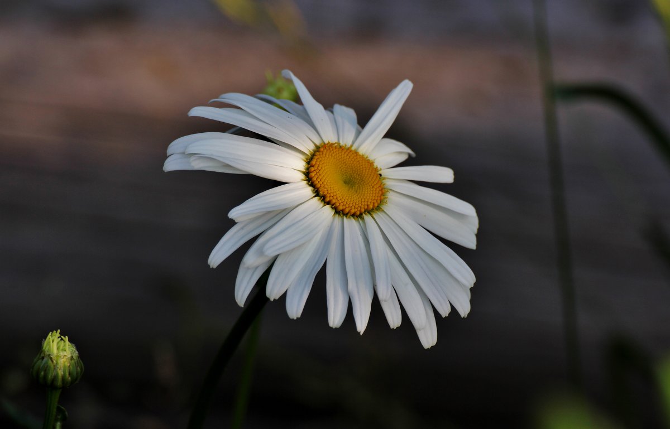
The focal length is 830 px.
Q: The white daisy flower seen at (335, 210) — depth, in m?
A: 0.150 metres
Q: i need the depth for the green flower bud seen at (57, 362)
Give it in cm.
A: 13.3 centimetres
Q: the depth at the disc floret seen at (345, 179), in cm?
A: 14.9 centimetres
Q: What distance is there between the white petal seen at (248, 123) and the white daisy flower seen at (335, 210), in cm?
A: 2.2 centimetres
